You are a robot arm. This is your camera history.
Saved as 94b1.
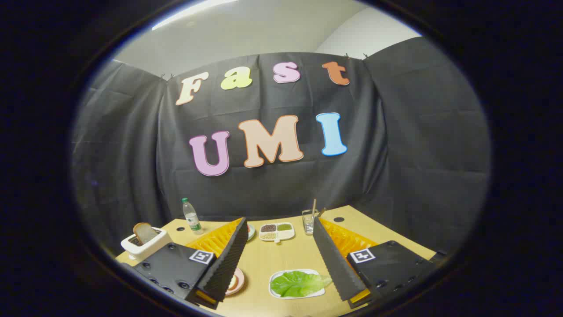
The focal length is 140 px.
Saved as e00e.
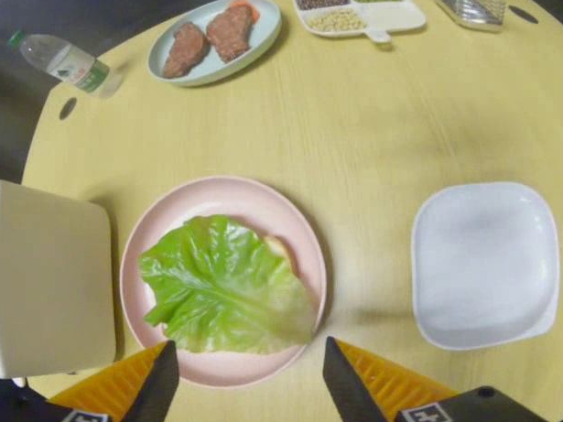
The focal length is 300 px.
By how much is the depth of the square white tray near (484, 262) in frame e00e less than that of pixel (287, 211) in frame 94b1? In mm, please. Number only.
690

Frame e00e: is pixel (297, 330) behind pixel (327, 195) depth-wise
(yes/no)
No.

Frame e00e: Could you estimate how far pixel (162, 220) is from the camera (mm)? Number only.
294

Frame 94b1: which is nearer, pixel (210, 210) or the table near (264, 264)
table near (264, 264)

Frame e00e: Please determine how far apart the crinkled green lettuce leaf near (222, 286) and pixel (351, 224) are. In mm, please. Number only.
129

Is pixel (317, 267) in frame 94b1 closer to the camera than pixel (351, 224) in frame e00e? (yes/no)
No.

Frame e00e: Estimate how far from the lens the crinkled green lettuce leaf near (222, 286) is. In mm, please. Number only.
244

